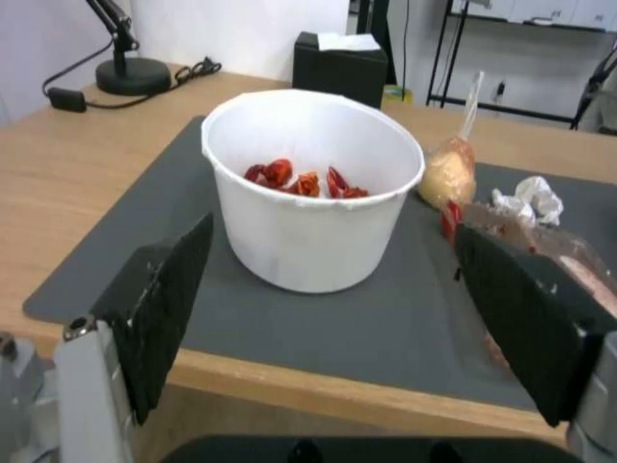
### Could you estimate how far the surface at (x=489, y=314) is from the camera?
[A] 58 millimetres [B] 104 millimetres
[B] 104 millimetres

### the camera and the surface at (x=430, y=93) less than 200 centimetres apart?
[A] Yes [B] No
[B] No

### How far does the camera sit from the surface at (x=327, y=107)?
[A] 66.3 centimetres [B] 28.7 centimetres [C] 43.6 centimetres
[C] 43.6 centimetres

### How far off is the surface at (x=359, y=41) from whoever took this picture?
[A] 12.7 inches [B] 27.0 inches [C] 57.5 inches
[B] 27.0 inches

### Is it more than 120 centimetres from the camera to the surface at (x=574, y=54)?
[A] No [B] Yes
[B] Yes

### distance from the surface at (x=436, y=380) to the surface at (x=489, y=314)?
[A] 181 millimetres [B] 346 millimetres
[A] 181 millimetres

